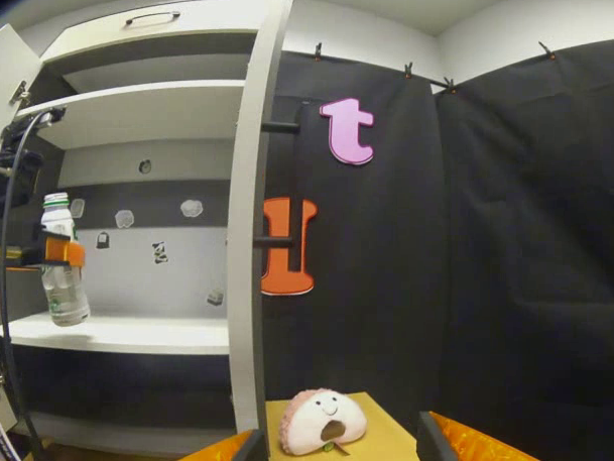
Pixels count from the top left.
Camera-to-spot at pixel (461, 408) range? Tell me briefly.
Roughly 88.8 cm from the viewpoint.

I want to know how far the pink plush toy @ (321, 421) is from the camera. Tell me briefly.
Close to 58.7 cm.

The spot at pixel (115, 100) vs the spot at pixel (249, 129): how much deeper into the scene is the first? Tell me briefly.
About 28.7 cm.

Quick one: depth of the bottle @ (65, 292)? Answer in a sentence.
It's 35.3 cm away.

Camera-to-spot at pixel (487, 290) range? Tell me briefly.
Somewhere near 92.1 cm.

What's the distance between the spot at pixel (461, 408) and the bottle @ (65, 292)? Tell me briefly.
Best guess: 122.1 cm.

